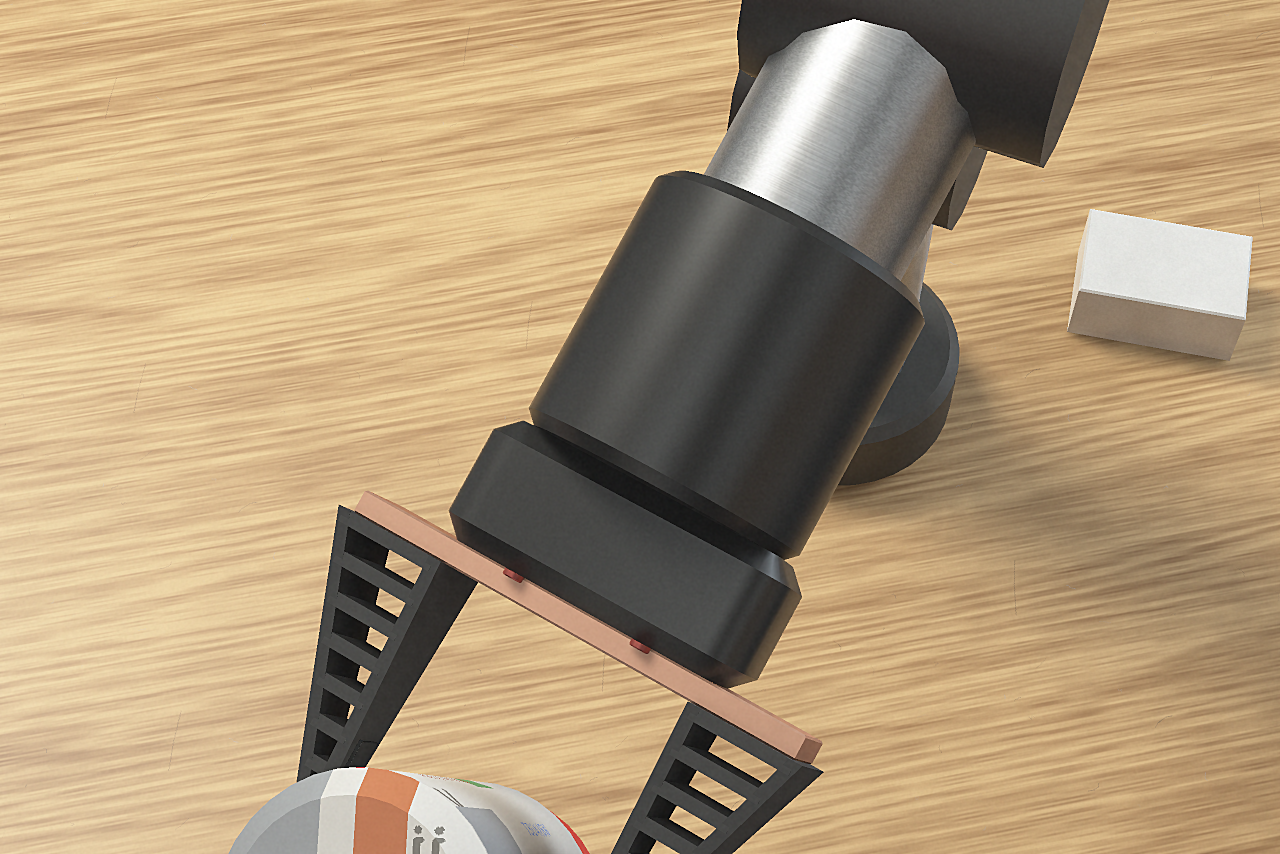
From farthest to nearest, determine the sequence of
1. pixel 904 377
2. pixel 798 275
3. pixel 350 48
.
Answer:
pixel 350 48 → pixel 904 377 → pixel 798 275

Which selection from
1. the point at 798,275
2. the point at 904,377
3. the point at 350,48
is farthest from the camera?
the point at 350,48

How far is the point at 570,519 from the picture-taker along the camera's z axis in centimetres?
49.2

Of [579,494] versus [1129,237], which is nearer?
[579,494]

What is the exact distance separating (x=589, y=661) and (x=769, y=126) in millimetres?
324

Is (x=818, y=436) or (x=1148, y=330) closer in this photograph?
(x=818, y=436)

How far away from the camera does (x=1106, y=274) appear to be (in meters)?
0.837

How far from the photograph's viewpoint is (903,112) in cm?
48.7

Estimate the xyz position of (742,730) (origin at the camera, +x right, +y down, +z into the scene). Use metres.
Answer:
(0.022, 0.066, 0.479)

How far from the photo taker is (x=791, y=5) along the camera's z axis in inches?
19.41

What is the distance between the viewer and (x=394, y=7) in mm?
952

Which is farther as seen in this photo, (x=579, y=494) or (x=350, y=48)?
(x=350, y=48)

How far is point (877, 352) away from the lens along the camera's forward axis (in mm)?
486

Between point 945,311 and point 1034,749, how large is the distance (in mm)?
169

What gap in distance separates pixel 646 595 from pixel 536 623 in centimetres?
30.3

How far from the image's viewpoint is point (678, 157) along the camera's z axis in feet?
2.970

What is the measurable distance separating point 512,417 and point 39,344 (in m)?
0.187

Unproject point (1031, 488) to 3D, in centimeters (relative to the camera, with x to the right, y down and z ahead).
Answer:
(14.6, 2.3, 81.6)

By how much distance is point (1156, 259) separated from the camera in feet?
2.761

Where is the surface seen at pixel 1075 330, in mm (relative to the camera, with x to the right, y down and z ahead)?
(170, -38, 854)

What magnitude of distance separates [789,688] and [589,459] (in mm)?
291

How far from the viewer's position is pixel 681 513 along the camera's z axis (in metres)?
0.490

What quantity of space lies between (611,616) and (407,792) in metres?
0.063
